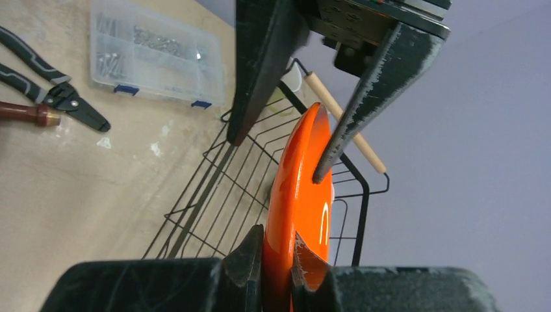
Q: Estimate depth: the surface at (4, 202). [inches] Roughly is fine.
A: 12
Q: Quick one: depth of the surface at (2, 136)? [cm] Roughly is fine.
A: 31
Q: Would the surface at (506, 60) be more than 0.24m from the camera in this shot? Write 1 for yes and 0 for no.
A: 1
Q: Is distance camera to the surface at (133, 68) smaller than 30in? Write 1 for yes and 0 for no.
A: 1
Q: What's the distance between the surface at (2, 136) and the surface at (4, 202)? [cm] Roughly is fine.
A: 7
